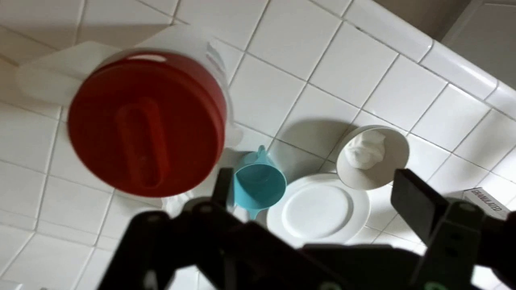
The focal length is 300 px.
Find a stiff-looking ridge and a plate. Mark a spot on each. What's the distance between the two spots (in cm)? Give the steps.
Stiff-looking ridge: at (144, 145), depth ≈ 22.5 cm
Plate: at (316, 212), depth ≈ 60.5 cm
Difference across the image ≈ 24.7 cm
Depth difference = 60.5 - 22.5 = 38.0 cm
Distance = sqrt(difference across the image^2 + depth difference^2) = sqrt(24.7^2 + 38.0^2) = 45.3 cm
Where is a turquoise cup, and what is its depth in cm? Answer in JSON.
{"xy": [259, 185], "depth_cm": 55.6}
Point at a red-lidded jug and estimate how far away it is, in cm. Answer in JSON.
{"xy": [147, 125], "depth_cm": 21.7}
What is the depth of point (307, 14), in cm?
42.8
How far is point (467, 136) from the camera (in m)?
0.555
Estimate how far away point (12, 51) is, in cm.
41.8
